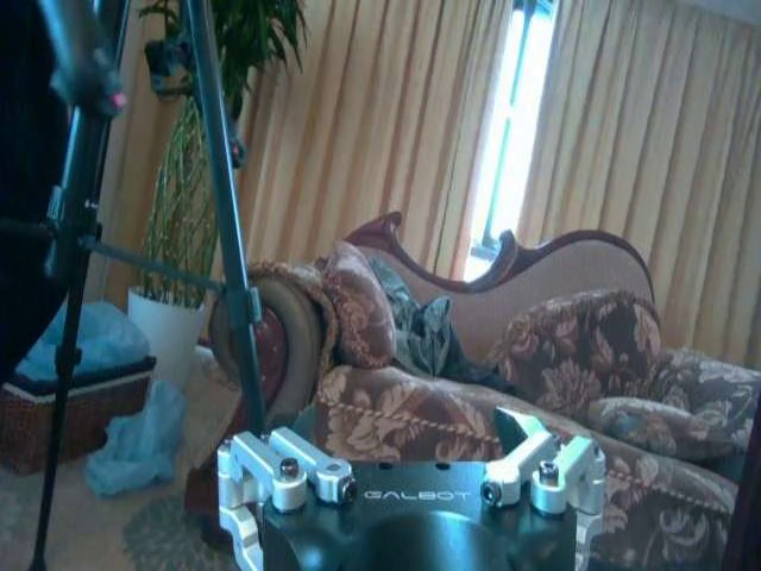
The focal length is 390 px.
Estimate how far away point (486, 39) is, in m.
2.468
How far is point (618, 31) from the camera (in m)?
2.529
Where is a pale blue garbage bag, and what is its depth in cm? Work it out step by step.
Pixel: (136, 458)
Opposite edges: (107, 433), (177, 447)
Apparent size = √((177 - 107)² + (447 - 433)²) = 71 px
Physical size ≈ 22.7 cm
Distance = focal length × physical size / apparent size = 390 × 22.7 / 71 = 124.7 cm
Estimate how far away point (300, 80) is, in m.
2.475
